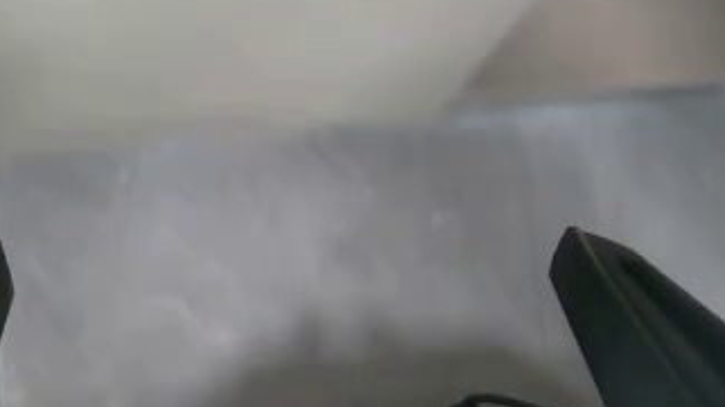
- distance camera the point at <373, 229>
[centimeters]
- 74.6 cm
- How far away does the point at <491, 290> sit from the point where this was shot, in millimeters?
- 759 mm
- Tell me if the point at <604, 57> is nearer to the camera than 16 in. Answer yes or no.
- no
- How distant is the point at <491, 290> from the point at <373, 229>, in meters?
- 0.131 m
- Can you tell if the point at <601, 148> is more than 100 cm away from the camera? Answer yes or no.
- no
